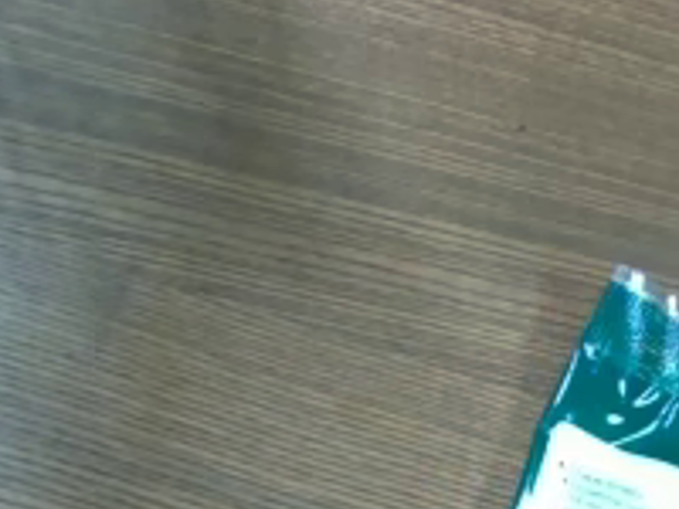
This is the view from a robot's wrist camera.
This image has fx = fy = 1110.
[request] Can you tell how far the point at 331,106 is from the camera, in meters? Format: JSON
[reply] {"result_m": 0.320}
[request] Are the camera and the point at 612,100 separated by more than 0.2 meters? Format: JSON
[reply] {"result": true}
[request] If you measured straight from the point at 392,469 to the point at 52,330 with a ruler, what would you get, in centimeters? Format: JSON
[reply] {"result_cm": 9.7}
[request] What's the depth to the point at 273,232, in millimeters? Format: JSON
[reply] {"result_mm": 310}
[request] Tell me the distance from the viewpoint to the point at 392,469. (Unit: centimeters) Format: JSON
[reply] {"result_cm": 29.7}
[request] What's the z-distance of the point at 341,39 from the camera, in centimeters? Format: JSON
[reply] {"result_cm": 32.6}
